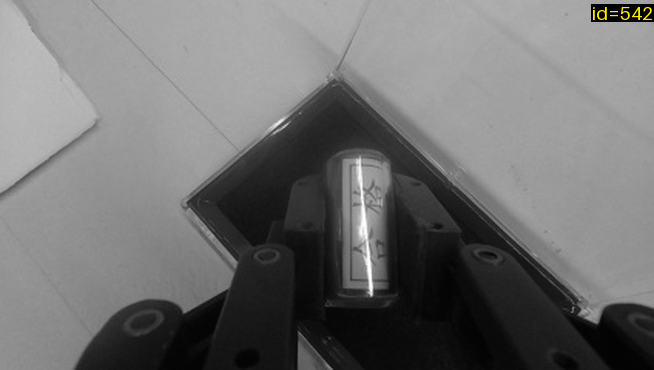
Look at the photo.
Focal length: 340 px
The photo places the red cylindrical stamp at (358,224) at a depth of 0.086 meters.
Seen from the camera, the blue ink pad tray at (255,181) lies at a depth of 0.133 meters.
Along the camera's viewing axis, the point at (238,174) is 0.132 meters out.
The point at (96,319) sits 0.131 meters from the camera.
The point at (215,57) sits 0.164 meters from the camera.
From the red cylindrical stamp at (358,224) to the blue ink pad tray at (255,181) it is 0.060 meters.
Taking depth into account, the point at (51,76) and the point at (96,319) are 0.114 meters apart.
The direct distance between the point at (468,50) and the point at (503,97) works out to 0.031 meters.
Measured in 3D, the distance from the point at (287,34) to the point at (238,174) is 0.083 meters.
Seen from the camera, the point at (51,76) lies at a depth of 0.156 meters.
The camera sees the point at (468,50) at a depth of 0.171 meters.
